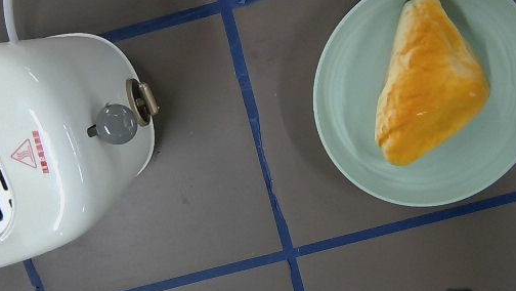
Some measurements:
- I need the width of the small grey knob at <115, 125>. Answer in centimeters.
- 2.4 cm, roughly.
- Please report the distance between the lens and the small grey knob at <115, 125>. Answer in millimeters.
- The small grey knob at <115, 125> sits about 281 mm away.
